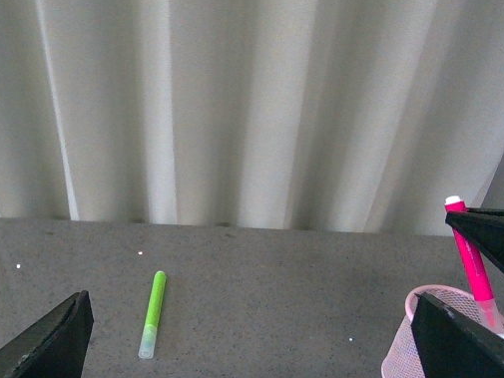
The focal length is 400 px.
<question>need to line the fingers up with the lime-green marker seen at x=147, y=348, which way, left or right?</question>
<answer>left</answer>
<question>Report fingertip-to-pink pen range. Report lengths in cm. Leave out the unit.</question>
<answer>30</answer>
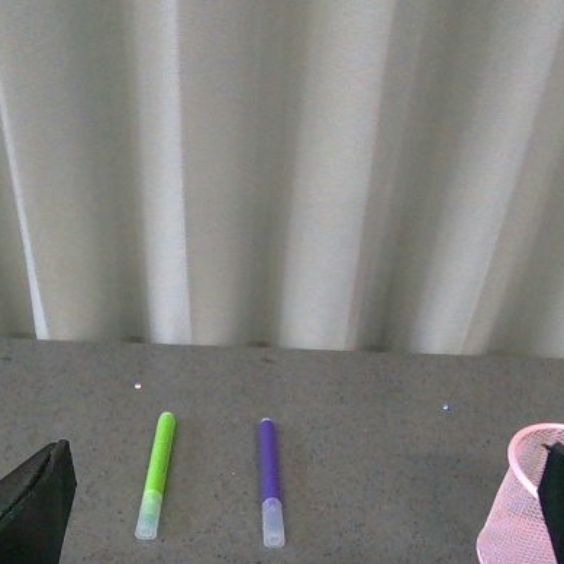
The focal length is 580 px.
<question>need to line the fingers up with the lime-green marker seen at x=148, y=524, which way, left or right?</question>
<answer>left</answer>
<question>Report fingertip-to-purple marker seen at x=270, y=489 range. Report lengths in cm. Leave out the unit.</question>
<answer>38</answer>
